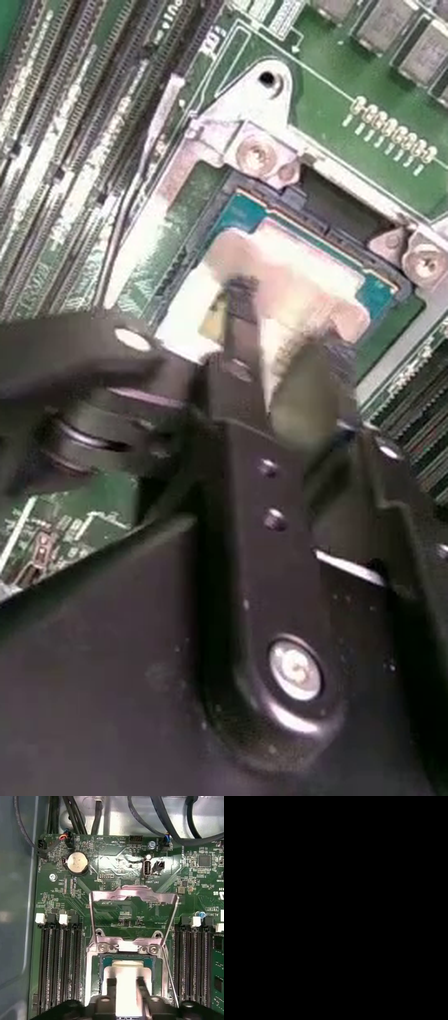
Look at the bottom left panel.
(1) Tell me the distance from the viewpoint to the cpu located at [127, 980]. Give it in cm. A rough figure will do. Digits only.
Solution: 16
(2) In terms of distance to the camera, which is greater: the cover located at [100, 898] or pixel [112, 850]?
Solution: pixel [112, 850]
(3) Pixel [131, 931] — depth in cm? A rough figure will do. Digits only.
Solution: 17
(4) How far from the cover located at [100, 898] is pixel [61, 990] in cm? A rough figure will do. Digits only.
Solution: 10
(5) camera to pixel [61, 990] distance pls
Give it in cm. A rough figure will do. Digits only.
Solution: 17
